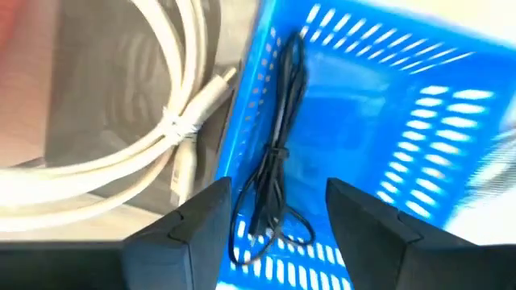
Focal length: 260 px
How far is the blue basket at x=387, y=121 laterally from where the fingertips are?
Right 7.5 cm

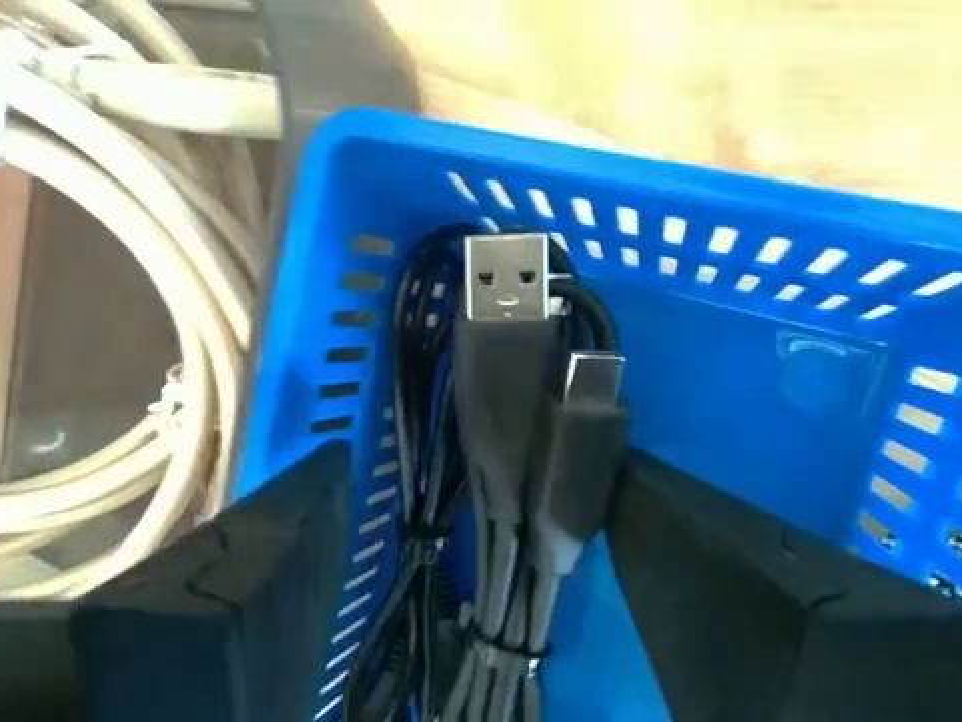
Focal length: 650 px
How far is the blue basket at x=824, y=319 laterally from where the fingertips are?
Right 6.5 cm

